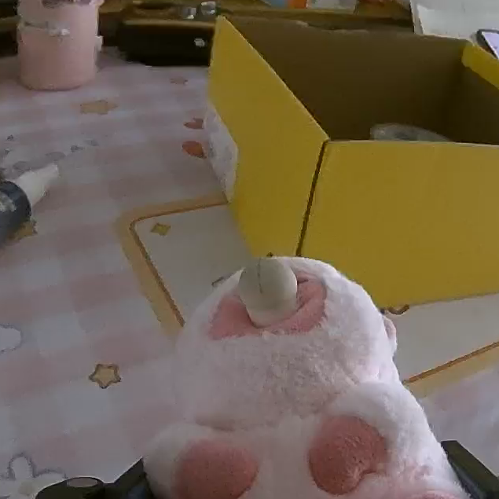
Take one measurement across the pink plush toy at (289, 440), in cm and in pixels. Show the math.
Actual size ≈ 5.6 cm
Edges: (154, 440), (436, 440)
Size in pixels = 436 - 154 = 282 px
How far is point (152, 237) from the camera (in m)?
0.376
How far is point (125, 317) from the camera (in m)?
0.319
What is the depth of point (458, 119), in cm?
51.3
